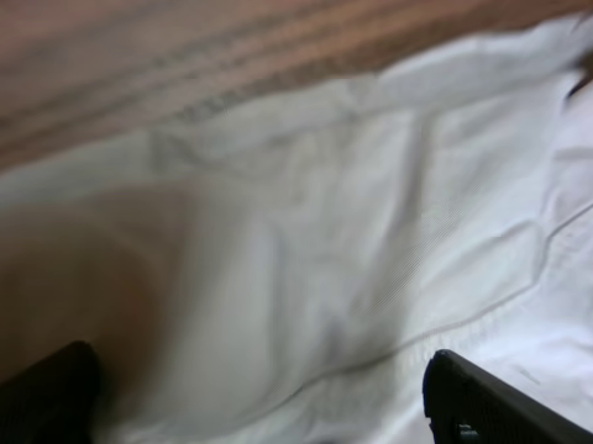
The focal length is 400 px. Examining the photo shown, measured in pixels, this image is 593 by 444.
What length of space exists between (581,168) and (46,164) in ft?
0.823

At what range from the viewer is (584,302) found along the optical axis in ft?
0.746

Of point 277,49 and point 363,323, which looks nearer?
point 277,49

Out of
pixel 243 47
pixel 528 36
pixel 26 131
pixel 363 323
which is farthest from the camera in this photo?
pixel 528 36

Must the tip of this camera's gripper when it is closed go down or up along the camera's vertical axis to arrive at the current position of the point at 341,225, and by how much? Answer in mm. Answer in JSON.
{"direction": "up", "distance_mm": 33}

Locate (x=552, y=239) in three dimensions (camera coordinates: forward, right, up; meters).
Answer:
(0.216, 0.131, -0.009)

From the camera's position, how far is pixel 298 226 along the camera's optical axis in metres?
0.163

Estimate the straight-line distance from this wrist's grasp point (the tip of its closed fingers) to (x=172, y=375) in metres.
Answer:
0.068

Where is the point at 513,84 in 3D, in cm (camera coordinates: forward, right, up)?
(20.1, 10.4, 6.6)

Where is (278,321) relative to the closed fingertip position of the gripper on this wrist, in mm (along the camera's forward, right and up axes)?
(67, 1, -6)

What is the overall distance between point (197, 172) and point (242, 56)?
0.156 ft

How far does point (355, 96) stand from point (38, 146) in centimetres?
12.1

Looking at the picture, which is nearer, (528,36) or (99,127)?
(99,127)

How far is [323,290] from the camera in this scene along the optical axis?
0.168 meters

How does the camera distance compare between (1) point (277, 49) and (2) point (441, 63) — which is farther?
(2) point (441, 63)

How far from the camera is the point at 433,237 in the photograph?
0.188 m

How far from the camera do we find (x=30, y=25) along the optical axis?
124 mm

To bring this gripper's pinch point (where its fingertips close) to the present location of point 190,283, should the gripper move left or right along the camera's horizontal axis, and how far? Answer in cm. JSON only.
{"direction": "left", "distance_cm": 3.1}

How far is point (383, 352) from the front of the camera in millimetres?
181

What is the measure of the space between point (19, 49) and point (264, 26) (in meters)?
0.086

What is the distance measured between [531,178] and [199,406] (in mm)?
189

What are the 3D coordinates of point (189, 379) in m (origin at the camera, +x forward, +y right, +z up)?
(0.149, -0.041, -0.060)

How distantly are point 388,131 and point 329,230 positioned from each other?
1.99 inches

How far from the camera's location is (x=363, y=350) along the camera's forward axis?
17.7cm

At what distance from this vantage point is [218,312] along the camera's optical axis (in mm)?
152

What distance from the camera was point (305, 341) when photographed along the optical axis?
16.6cm

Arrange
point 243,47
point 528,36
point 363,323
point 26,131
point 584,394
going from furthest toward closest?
point 584,394 → point 528,36 → point 363,323 → point 243,47 → point 26,131
